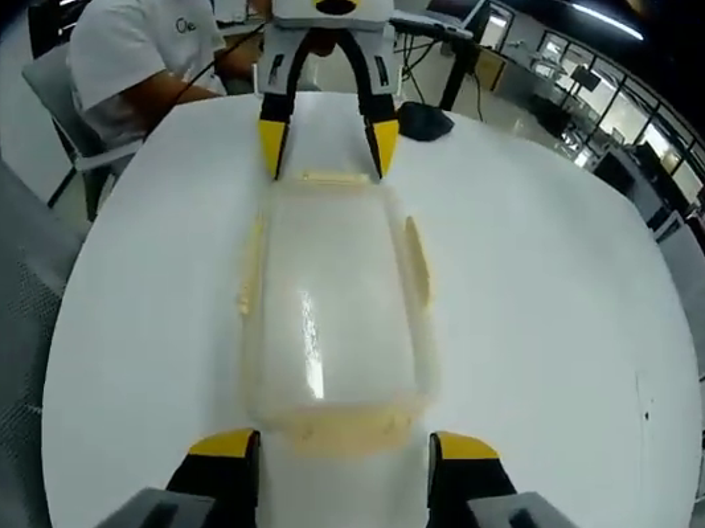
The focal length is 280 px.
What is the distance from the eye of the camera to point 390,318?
171mm

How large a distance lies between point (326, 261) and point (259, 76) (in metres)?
0.153

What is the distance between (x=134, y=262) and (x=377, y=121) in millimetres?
211

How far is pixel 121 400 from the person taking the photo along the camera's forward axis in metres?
0.109

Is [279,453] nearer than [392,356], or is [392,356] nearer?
[279,453]

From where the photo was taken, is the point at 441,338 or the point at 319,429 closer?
the point at 319,429

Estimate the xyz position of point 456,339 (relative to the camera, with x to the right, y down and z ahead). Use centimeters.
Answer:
(6.9, 4.8, 17.0)

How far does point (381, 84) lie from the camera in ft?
0.588

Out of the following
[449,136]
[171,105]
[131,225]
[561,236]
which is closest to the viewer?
[131,225]

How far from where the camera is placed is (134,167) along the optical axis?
0.224 m

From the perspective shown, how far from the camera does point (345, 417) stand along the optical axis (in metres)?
0.133

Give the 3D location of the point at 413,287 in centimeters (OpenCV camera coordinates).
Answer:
(4.1, 1.6, 18.7)

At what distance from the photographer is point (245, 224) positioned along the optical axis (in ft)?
0.643

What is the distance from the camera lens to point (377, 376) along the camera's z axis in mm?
149

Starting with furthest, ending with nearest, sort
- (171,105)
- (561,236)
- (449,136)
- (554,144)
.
(554,144)
(171,105)
(449,136)
(561,236)

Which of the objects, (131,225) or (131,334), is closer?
(131,334)

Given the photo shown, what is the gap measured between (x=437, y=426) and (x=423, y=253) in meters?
0.113

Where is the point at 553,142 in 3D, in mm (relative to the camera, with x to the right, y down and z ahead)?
(2714, -1744, 2803)

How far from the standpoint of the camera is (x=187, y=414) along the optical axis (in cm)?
11.7

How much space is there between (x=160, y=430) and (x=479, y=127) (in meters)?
0.535

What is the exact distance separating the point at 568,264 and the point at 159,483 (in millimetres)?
399

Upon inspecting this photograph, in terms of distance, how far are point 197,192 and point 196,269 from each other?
8.3 cm

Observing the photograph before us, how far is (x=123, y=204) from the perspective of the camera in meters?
0.193
